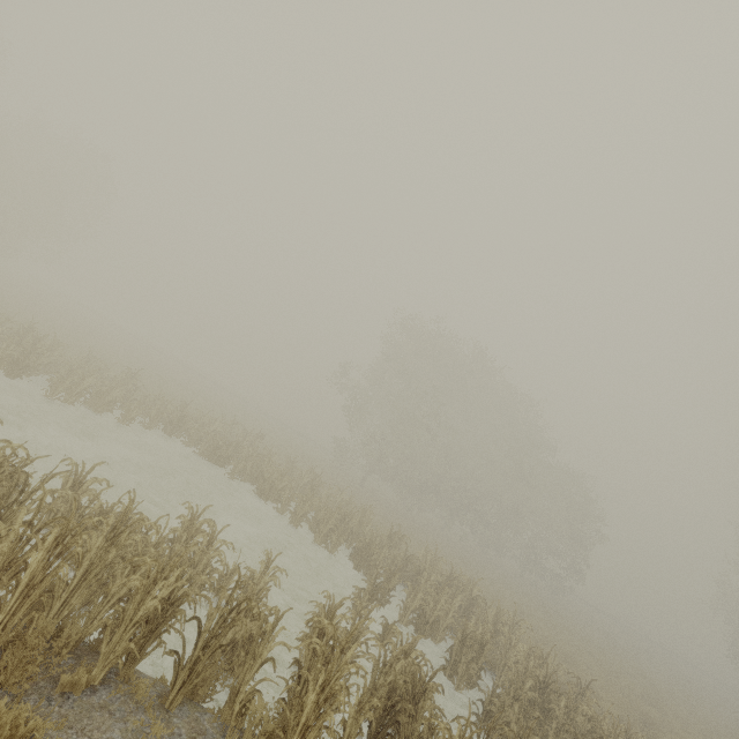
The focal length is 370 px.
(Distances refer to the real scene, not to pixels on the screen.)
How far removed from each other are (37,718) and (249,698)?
2652 mm

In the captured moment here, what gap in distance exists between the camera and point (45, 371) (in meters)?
15.1

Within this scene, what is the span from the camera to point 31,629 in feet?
13.4

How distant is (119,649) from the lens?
15.4 ft

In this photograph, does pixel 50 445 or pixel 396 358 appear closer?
pixel 50 445

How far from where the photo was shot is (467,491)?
32469 mm

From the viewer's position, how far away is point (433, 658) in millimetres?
11625

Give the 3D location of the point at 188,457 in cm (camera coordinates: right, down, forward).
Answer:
(-876, 428, 1791)

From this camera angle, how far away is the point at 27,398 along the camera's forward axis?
545 inches

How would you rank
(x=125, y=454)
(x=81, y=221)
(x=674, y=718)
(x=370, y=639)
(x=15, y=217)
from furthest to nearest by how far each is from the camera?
(x=81, y=221)
(x=15, y=217)
(x=674, y=718)
(x=125, y=454)
(x=370, y=639)

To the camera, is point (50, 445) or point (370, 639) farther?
point (50, 445)

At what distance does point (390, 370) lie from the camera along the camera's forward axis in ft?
108

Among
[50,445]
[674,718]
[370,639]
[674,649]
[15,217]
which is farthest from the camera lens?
[674,649]

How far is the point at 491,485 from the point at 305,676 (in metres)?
33.8

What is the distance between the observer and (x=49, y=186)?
33844 mm

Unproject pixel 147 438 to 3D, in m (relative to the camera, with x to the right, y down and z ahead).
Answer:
(-10.31, 3.19, 17.14)

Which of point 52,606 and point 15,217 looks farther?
point 15,217

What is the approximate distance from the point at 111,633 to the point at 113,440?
11.7 m

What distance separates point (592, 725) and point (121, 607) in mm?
11410
